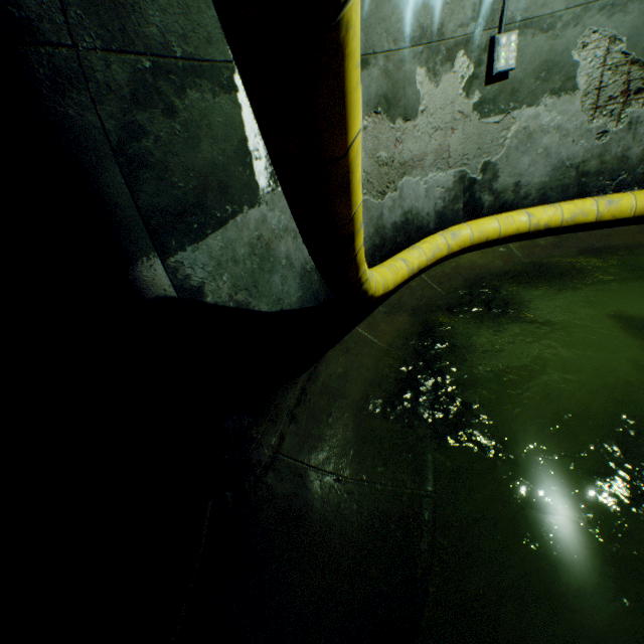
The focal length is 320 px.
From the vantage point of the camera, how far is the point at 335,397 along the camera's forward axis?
3385 mm

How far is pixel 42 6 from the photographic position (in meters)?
1.20

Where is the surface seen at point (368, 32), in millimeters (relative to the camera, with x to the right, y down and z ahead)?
(497, -3071, 3418)

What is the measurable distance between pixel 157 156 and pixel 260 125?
0.87 meters

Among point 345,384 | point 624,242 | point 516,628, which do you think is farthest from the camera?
point 624,242

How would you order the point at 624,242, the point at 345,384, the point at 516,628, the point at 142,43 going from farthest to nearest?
the point at 624,242 → the point at 345,384 → the point at 516,628 → the point at 142,43

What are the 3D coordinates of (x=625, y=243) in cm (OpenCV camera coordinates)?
(460, -120, 488)

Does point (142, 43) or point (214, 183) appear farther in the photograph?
point (214, 183)

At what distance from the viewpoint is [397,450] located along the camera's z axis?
2922 mm

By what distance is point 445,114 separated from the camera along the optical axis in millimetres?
4445

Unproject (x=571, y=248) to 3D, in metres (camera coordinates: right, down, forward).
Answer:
(3.92, -1.16, 5.06)

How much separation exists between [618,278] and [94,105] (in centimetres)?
588

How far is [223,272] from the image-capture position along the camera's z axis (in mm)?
2408

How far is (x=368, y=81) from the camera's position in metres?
3.72

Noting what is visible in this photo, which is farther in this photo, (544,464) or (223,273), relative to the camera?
(544,464)

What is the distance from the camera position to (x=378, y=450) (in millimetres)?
2939

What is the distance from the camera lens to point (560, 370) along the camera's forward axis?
345cm

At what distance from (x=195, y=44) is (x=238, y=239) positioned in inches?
47.8

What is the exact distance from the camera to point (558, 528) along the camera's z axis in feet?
7.55

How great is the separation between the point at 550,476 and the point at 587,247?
4.10 meters

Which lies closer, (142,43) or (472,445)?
(142,43)

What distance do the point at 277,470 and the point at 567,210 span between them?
5.58 meters

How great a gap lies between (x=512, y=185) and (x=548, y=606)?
533 centimetres
